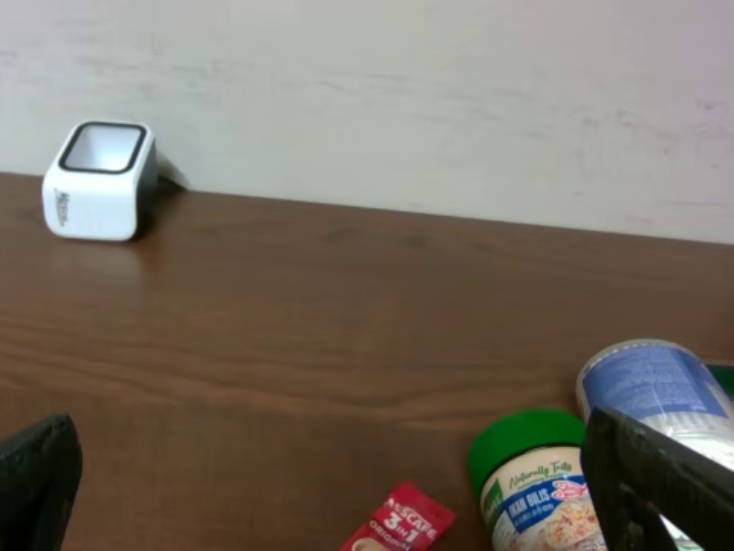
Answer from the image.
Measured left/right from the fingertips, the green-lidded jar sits 93mm right.
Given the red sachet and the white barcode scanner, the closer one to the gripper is the red sachet.
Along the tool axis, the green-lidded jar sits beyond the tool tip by 98mm.
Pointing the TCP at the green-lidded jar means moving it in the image down.
